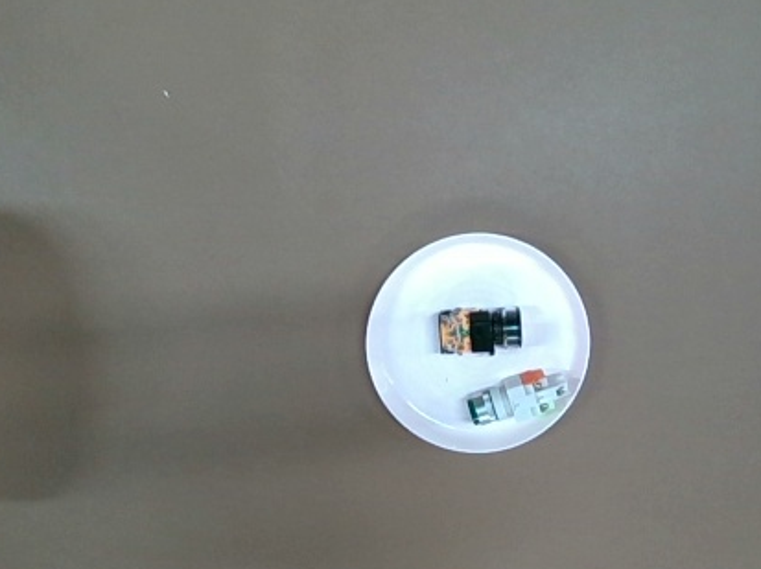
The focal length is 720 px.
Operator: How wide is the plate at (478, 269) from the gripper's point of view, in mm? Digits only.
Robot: 186
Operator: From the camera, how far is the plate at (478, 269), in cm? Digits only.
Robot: 58.7
